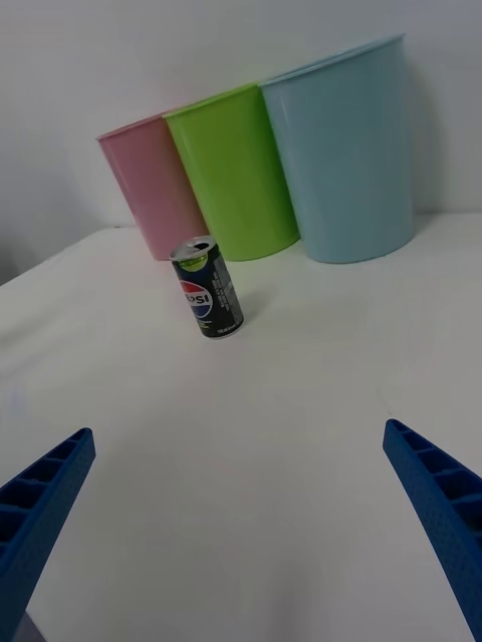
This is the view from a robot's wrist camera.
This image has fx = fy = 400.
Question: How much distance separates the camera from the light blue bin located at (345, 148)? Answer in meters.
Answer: 0.424

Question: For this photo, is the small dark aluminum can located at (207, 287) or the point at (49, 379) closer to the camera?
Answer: small dark aluminum can located at (207, 287)

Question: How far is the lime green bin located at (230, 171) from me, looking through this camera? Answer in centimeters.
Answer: 52.6

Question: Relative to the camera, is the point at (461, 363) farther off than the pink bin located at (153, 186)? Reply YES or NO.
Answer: NO.

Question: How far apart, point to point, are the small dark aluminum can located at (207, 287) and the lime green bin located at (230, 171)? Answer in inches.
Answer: 8.1

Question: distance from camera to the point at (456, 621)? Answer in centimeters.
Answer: 18.2

